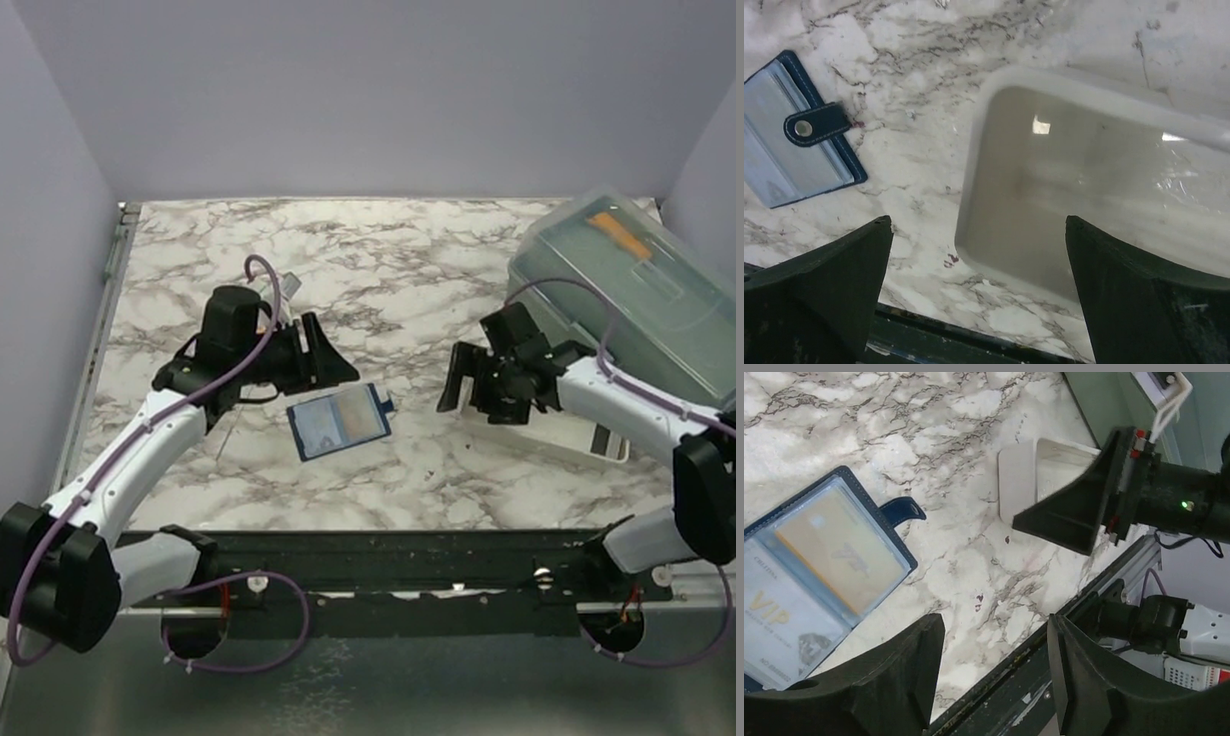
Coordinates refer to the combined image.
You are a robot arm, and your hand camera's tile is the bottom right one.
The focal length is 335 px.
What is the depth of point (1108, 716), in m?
0.066
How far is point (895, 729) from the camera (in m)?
0.091
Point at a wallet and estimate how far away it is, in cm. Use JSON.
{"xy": [892, 512], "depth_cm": 28.8}
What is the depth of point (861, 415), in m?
0.263
